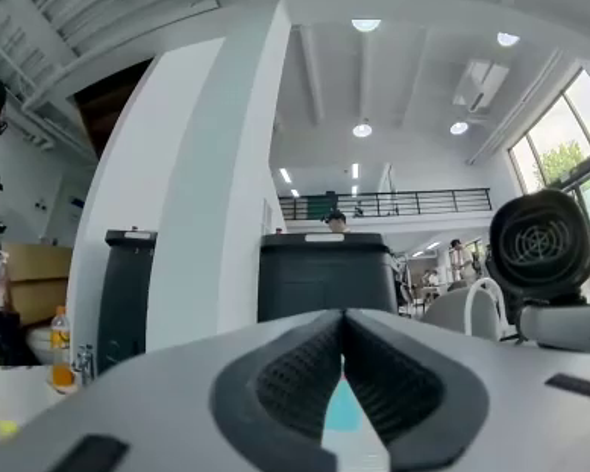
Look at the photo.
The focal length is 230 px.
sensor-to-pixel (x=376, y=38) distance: 3.3 m
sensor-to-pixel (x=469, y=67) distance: 3.1 m
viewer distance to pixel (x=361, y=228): 6.1 m
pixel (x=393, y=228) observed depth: 5.9 m
